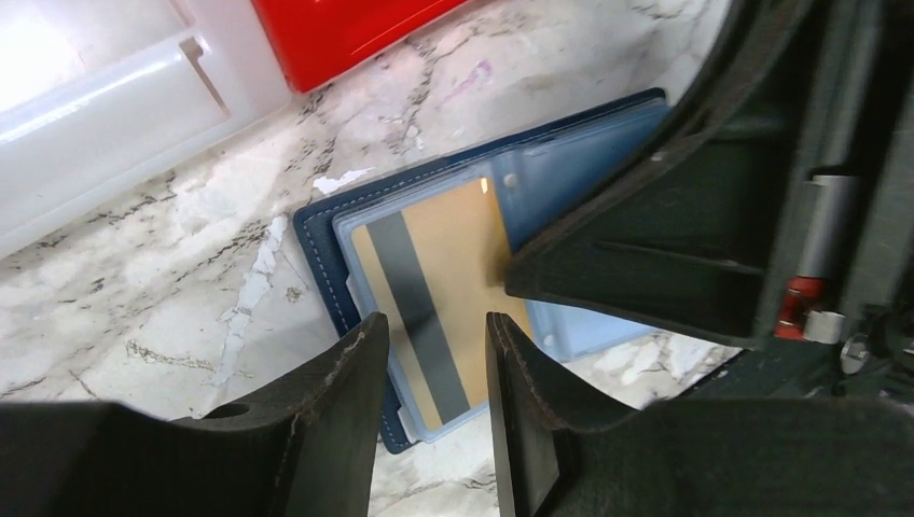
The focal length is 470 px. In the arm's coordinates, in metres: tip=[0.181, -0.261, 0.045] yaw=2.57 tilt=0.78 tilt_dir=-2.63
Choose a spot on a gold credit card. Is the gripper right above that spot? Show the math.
Gold credit card: at (453, 253)
Spot straight below the gripper: (417, 306)
Offset right in the picture ~ 0.013 m
Offset up in the picture ~ 0.018 m
Picture right, in the arm's axes = (cos(yaw), sin(yaw)) = (cos(2.57), sin(2.57)) = (-0.841, 0.541)
Picture up, in the arm's axes = (-sin(yaw), cos(yaw)) = (-0.541, -0.841)
Move = offset right * picture right + offset up * picture up = 0.013 * (-0.841, 0.541) + 0.018 * (-0.541, -0.841) = (-0.021, -0.008) m
New position = tip + move = (0.181, -0.261) + (-0.021, -0.008) = (0.160, -0.269) m
Distance to move = sqrt((-0.021)**2 + (-0.008)**2) = 0.022 m
Lined up (within 0.02 m)? 0.022 >= 0.02, so no
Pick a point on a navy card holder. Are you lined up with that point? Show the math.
Navy card holder: at (321, 270)
Spot straight below the gripper: (417, 306)
Offset right in the picture ~ -0.031 m
Offset up in the picture ~ 0.015 m
Picture right, in the arm's axes = (cos(yaw), sin(yaw)) = (cos(2.57), sin(2.57)) = (-0.841, 0.541)
Picture up, in the arm's axes = (-sin(yaw), cos(yaw)) = (-0.541, -0.841)
Move = offset right * picture right + offset up * picture up = -0.031 * (-0.841, 0.541) + 0.015 * (-0.541, -0.841) = (0.018, -0.029) m
New position = tip + move = (0.181, -0.261) + (0.018, -0.029) = (0.199, -0.290) m
Distance to move = sqrt(0.018**2 + (-0.029)**2) = 0.034 m
Lined up (within 0.02 m)? 0.034 >= 0.02, so no
